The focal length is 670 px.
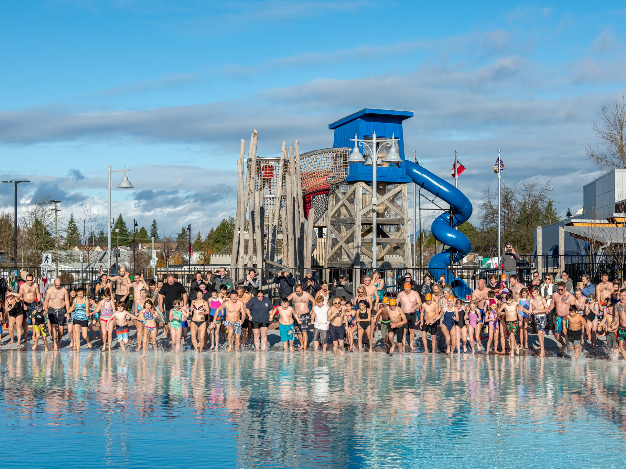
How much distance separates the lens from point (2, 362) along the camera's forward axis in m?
15.1

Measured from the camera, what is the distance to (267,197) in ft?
85.2

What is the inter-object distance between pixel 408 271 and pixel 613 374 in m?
8.73

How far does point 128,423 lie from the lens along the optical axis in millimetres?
9491

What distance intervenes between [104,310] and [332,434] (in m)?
9.51

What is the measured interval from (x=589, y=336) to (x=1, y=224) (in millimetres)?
76051

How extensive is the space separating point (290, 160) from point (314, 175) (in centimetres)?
396

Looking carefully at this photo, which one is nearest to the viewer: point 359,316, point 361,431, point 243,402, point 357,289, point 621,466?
point 621,466

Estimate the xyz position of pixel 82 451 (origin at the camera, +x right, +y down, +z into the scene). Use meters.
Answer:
(-2.81, 2.65, 8.20)

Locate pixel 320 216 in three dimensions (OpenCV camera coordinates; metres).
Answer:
(0.36, -0.83, 31.17)

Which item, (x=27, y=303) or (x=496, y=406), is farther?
(x=27, y=303)

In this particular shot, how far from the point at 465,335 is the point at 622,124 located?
3808 centimetres

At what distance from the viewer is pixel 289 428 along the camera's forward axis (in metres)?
9.24

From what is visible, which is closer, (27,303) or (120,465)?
(120,465)

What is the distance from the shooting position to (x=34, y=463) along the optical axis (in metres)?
7.81

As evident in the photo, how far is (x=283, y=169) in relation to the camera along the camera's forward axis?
25463 millimetres

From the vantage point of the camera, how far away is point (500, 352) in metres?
16.2

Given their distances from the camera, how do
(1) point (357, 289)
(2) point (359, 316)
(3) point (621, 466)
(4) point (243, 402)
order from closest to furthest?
(3) point (621, 466)
(4) point (243, 402)
(2) point (359, 316)
(1) point (357, 289)

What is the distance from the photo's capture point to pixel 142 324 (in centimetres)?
1632

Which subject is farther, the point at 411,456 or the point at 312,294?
the point at 312,294

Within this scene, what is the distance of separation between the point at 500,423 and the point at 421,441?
151cm

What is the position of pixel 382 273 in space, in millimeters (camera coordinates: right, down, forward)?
(2593, 1453, 25058)

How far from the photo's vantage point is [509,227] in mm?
63567
